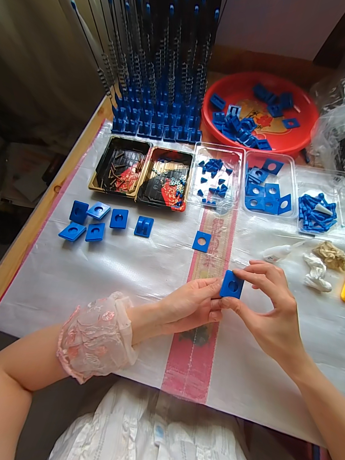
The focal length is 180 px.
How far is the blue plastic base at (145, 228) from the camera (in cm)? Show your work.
Endpoints: (146, 217), (140, 236)
Actual span ≈ 4.4 cm
Apparent span = √((146 − 140)² + (236 − 217)²) = 20 px
Distance from the camera = focal length × actual span / apparent span = 180 × 4.4 / 20 = 39.6 cm
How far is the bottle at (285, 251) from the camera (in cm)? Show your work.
Endpoints: (261, 256), (305, 241)
Actual span ≈ 8.6 cm
Apparent span = √((305 − 261)² + (256 − 241)²) = 46 px
Distance from the camera = focal length × actual span / apparent span = 180 × 8.6 / 46 = 33.7 cm
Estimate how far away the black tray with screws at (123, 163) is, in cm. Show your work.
Endpoints: (129, 138), (110, 193)
Actual span ≈ 14.1 cm
Apparent span = √((129 − 110)² + (193 − 138)²) = 58 px
Distance from the camera = focal length × actual span / apparent span = 180 × 14.1 / 58 = 43.8 cm
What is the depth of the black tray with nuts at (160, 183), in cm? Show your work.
Endpoints: (170, 149), (158, 206)
Actual span ≈ 13.8 cm
Apparent span = √((170 − 158)² + (206 − 149)²) = 58 px
Distance from the camera = focal length × actual span / apparent span = 180 × 13.8 / 58 = 42.8 cm
